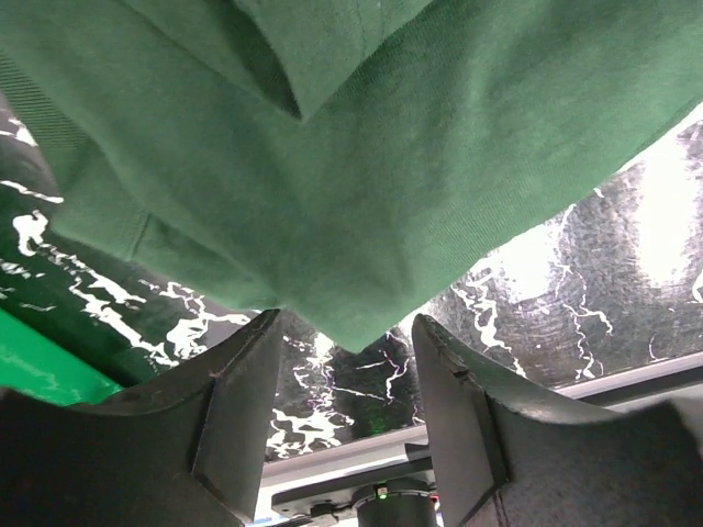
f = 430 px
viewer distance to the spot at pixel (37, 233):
16.2 centimetres
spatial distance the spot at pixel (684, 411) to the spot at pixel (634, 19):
10.2 centimetres
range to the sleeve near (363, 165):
12.2 centimetres
